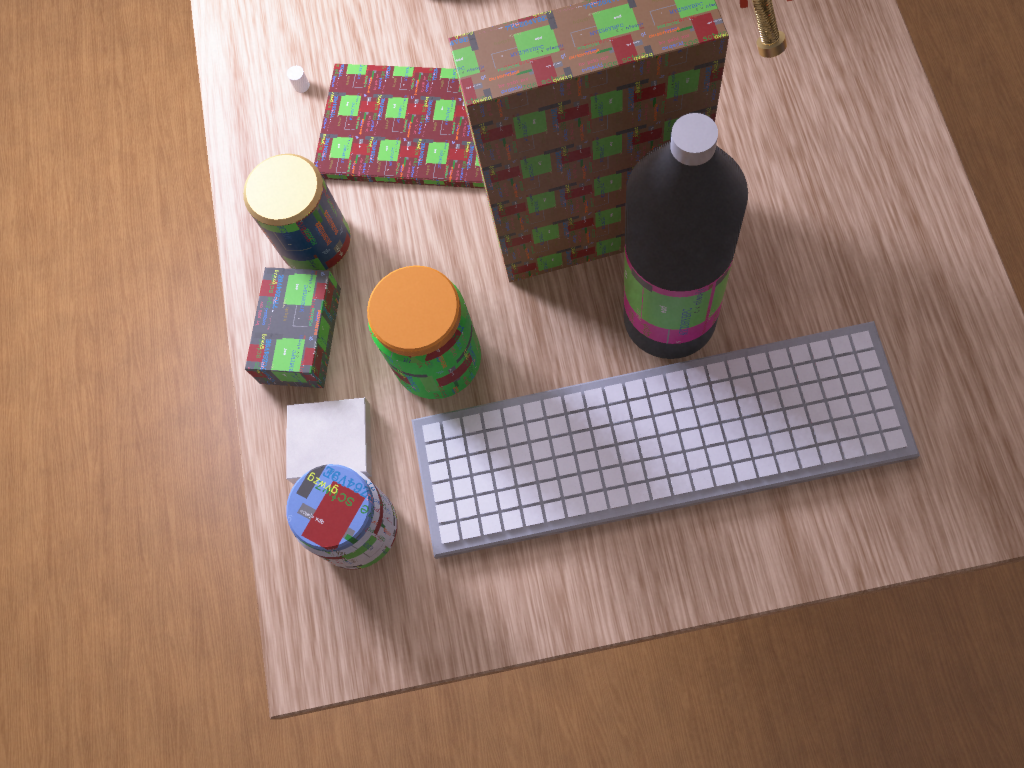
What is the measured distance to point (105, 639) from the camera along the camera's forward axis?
5.404 ft

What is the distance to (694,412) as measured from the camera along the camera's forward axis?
89.8 cm

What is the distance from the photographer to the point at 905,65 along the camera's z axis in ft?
3.302

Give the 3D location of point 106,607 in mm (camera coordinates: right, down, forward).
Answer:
(-677, 373, 1664)

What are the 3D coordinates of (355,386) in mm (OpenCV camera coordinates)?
(-150, 2, 953)

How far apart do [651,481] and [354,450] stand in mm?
270

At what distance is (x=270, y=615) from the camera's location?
0.891 meters

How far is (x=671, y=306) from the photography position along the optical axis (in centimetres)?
81.5

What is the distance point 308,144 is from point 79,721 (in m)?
1.088

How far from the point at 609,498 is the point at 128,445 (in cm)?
116.0

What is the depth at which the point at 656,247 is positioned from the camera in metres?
0.727

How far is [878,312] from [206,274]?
4.267 feet

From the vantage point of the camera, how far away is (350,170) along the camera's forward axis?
101.7 cm

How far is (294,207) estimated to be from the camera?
0.896 meters

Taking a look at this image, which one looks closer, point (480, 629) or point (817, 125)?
point (480, 629)

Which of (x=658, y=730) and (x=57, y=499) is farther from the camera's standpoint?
(x=57, y=499)

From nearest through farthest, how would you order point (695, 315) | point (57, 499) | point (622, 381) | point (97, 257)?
1. point (695, 315)
2. point (622, 381)
3. point (57, 499)
4. point (97, 257)
